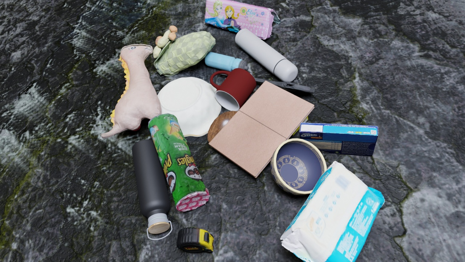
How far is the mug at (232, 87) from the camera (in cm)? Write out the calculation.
Edge pixels: (210, 83), (256, 83)
Actual size parallel to the image plane ≈ 11.5 cm
Size in the image = 256 - 210 = 46 px
Focal length ≈ 330 px
Distance from the camera = focal length * actual size / size in the image = 330 * 11.5 / 46 = 82.5 cm
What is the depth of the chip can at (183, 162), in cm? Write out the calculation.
Edge pixels: (162, 114), (194, 209)
Actual size parallel to the image plane ≈ 21.9 cm
Size in the image = sqrt((194 - 162)^2 + (209 - 114)^2) = 100 px
Distance from the camera = focal length * actual size / size in the image = 330 * 21.9 / 100 = 72.3 cm
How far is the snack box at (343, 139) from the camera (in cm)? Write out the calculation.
Edge pixels: (299, 136), (377, 140)
Actual size parallel to the image plane ≈ 16.1 cm
Size in the image = sqrt((377 - 299)^2 + (140 - 136)^2) = 78 px
Distance from the camera = focal length * actual size / size in the image = 330 * 16.1 / 78 = 68.1 cm
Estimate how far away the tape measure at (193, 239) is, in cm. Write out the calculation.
Edge pixels: (176, 240), (213, 239)
Actual size parallel to the image plane ≈ 7.0 cm
Size in the image = sqrt((213 - 176)^2 + (240 - 239)^2) = 37 px
Distance from the camera = focal length * actual size / size in the image = 330 * 7.0 / 37 = 62.4 cm
